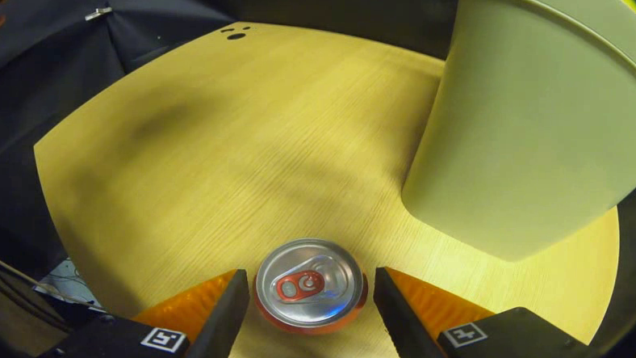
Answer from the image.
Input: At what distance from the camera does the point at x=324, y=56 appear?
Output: 473 mm
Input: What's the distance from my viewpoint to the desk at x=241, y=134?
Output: 328 mm
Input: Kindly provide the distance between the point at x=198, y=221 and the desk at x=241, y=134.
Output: 143 mm
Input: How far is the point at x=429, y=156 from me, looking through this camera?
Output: 197 mm
